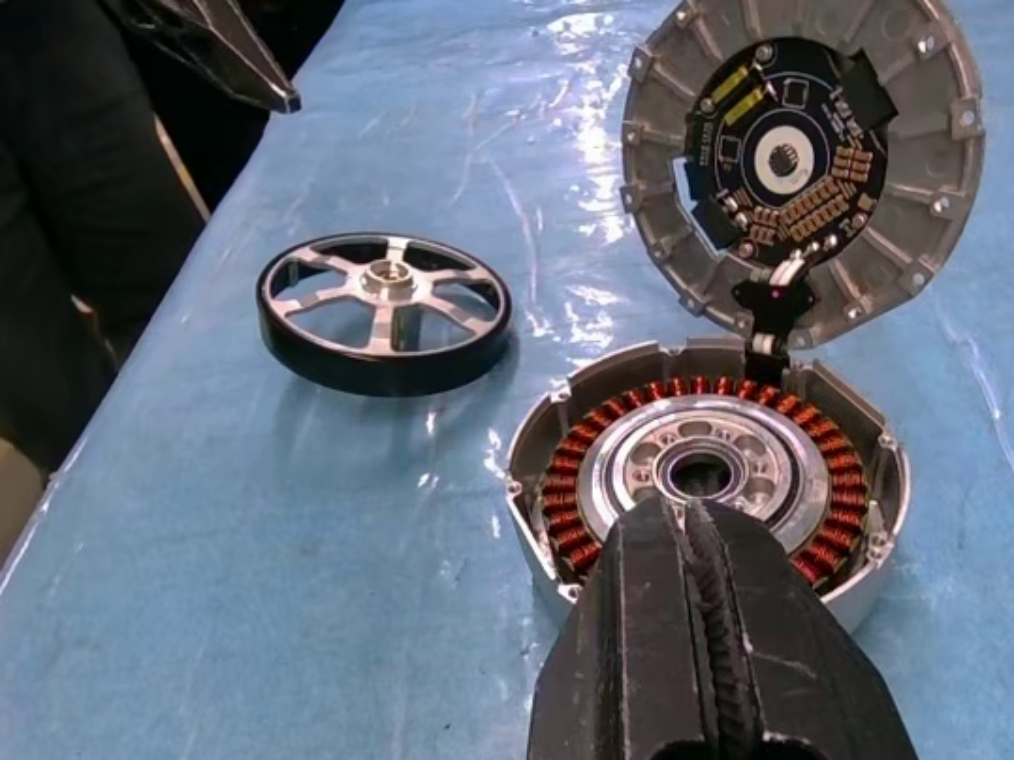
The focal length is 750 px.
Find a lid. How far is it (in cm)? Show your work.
Pixel: (804, 136)
Opposite edges: (625, 175), (979, 175)
Size in pixels = 979 − 625 = 354 px
True size ≈ 8.6 cm
Depth = focal length × true size / size in pixels = 750 × 8.6 / 354 = 18.2 cm
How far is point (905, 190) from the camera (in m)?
0.163
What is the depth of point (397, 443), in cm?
23.7
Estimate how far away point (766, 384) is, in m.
0.200
